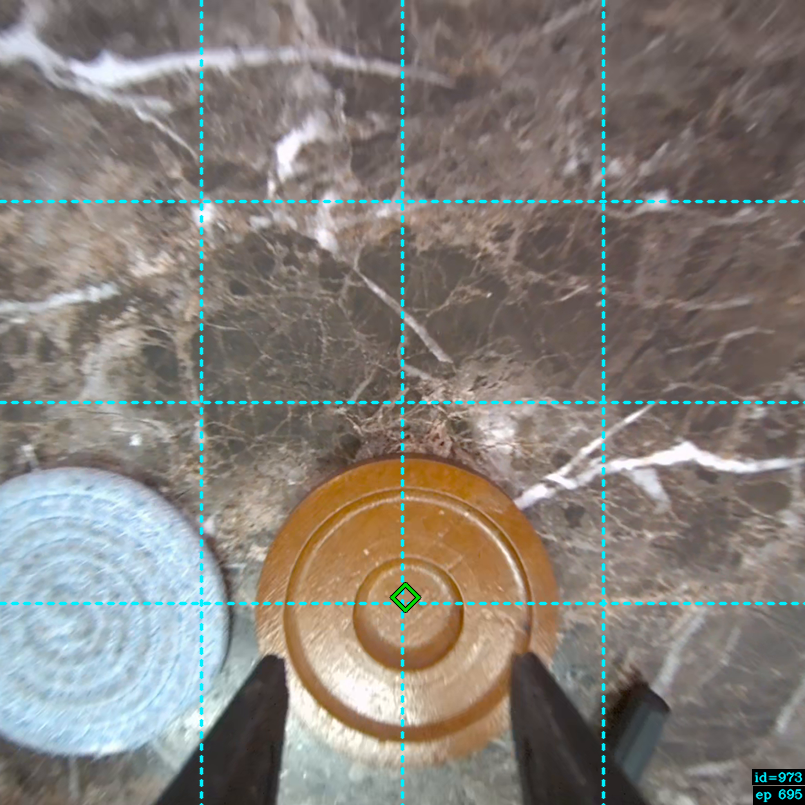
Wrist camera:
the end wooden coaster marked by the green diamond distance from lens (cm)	17.1
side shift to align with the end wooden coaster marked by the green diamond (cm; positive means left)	-0.3
